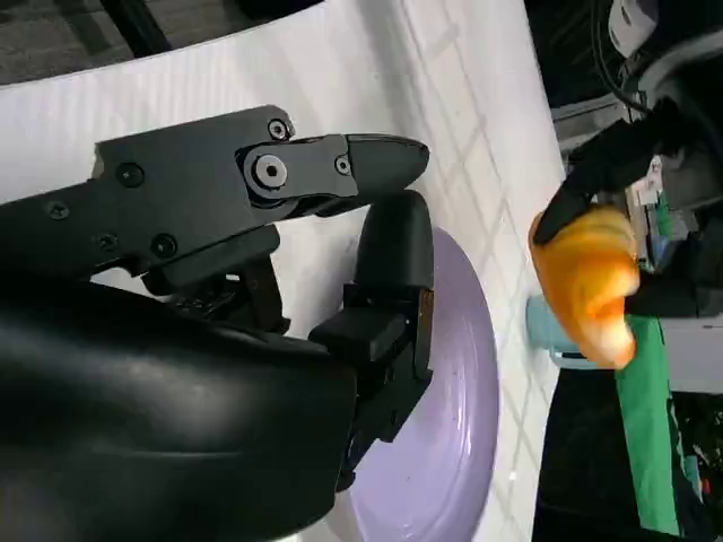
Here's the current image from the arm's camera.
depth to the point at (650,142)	219 millimetres
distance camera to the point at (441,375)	299 millimetres
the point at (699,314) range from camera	208 millimetres
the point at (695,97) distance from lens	194 millimetres
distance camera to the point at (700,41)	192 millimetres
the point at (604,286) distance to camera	202 millimetres
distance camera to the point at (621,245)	205 millimetres
